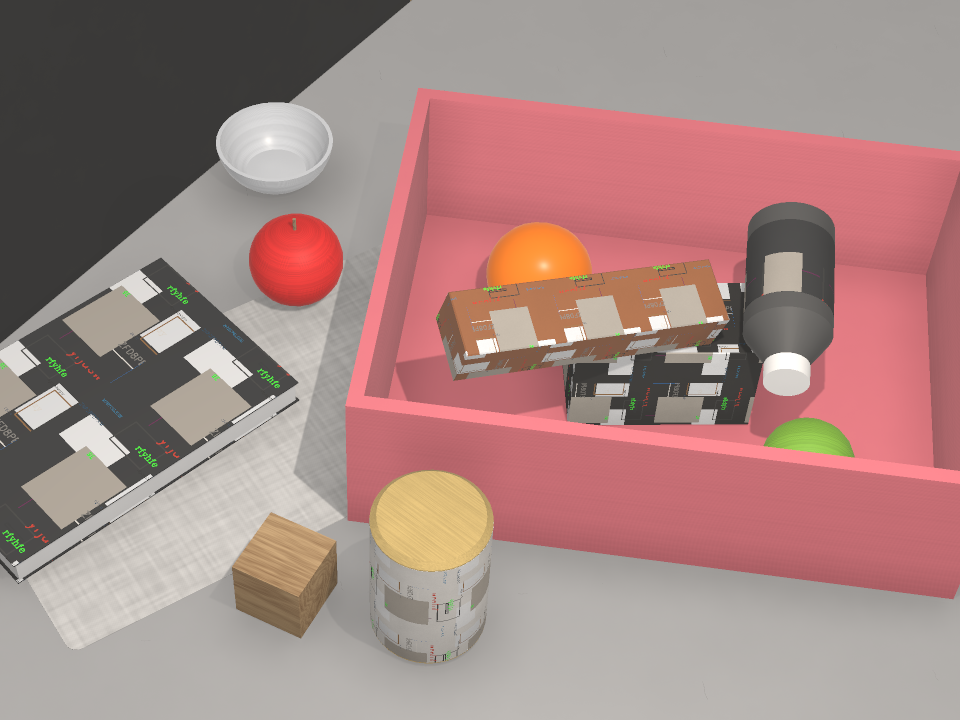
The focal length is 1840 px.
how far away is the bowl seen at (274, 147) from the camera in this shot about 144.7 cm
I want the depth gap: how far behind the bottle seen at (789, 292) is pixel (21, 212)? about 53.8 cm
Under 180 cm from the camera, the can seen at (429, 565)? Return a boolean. true
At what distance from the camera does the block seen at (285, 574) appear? about 113.5 cm
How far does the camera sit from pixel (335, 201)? about 141.7 cm
